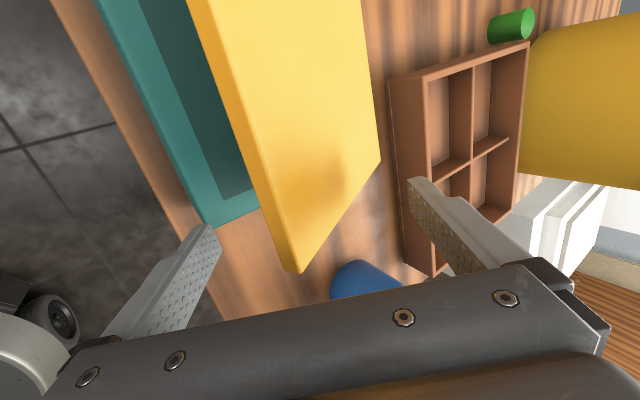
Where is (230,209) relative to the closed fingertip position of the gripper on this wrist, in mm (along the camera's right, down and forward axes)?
(-54, -3, 25)

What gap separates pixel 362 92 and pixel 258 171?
0.117 metres

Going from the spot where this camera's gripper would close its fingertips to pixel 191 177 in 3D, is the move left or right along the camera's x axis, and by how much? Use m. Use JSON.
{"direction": "left", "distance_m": 0.071}

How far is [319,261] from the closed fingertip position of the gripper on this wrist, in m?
0.174

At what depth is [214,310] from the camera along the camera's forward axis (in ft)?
3.584

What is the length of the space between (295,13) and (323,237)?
10.2 cm

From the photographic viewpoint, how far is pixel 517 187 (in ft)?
1.887

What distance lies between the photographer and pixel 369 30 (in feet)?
0.893

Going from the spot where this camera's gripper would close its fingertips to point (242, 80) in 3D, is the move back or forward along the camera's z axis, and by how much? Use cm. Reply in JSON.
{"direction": "back", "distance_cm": 6.5}

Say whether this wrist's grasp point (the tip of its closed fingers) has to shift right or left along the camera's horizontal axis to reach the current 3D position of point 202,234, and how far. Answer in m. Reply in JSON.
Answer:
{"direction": "left", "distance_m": 0.056}

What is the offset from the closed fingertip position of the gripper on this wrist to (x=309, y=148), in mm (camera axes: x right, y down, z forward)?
(1, -33, -28)

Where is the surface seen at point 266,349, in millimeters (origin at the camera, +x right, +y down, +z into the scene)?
(-11, 31, 56)

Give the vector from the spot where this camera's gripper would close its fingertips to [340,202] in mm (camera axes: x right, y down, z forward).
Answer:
(18, -8, 4)

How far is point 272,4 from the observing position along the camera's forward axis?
100 millimetres

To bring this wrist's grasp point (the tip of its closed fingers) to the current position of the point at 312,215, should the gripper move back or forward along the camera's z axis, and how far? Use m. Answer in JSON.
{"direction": "back", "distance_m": 0.024}

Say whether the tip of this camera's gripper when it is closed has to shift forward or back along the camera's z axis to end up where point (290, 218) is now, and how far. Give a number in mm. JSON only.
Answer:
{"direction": "back", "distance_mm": 40}

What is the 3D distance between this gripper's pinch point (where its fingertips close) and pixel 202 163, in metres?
0.072

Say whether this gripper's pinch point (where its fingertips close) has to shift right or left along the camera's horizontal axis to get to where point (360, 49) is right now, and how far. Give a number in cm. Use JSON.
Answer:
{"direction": "right", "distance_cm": 3.3}

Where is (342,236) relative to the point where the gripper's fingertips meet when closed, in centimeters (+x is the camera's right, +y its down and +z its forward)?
(3.3, 3.5, 17.2)

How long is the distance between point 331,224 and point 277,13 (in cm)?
9.8
